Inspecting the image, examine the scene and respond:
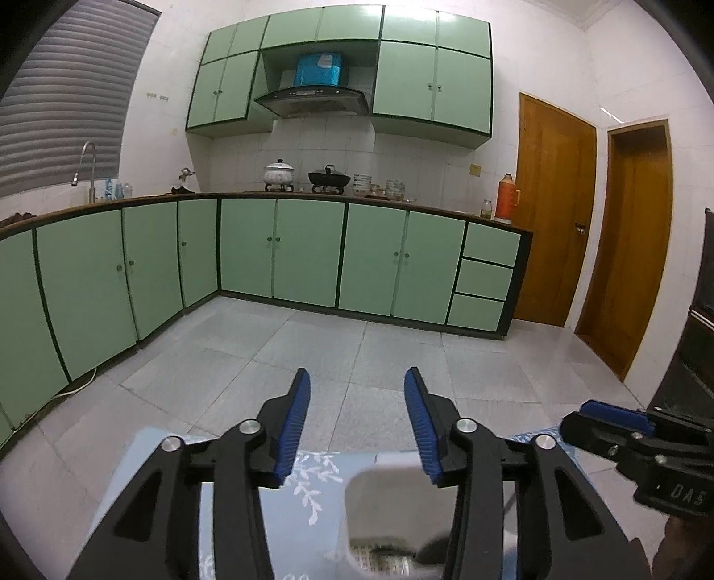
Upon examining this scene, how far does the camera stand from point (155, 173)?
1.478 meters

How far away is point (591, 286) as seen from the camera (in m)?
1.832

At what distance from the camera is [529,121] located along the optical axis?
1.577 metres

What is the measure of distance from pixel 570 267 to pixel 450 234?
148.4cm

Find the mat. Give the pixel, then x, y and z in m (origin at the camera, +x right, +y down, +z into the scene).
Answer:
[312, 490], at (-0.045, 0.185, 0.222)

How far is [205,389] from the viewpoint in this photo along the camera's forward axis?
99.7cm

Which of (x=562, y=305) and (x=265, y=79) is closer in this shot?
(x=265, y=79)

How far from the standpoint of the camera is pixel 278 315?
1.760 metres

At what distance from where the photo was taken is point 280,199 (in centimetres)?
163.1

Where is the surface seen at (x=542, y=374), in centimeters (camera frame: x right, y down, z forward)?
(113.0, 43.3, 135.5)

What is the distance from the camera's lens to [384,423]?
0.983 meters

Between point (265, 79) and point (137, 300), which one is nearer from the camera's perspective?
point (137, 300)

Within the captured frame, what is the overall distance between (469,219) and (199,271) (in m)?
1.778

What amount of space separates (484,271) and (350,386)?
3.562 ft

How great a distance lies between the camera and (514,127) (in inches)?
64.32

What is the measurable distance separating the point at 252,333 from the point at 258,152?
1.611 meters

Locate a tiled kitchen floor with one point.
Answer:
[357,357]

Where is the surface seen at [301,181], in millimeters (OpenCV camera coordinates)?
(-464, -1013, 2079)

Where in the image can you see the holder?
(383,512)
